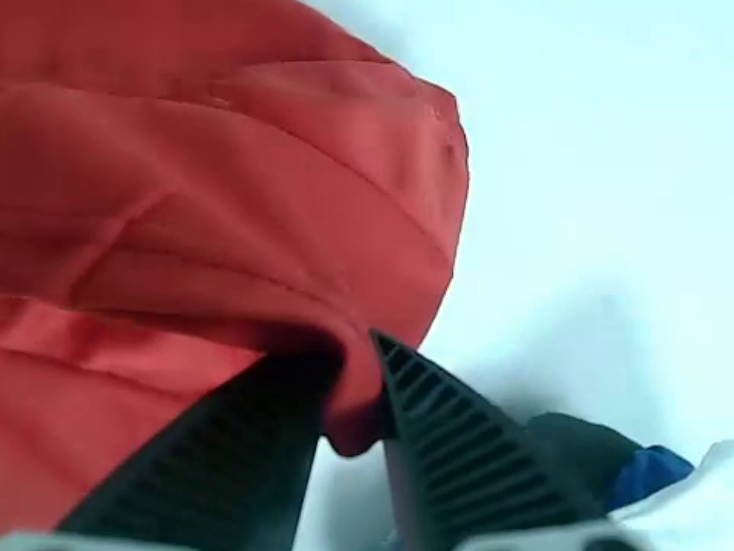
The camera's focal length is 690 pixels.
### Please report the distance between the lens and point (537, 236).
Point (537, 236) sits 29.5 centimeters from the camera.

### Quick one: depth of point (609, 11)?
Looking through the camera, point (609, 11) is about 29.3 centimeters away.

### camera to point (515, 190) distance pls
Looking through the camera, point (515, 190) is about 28.9 centimeters away.

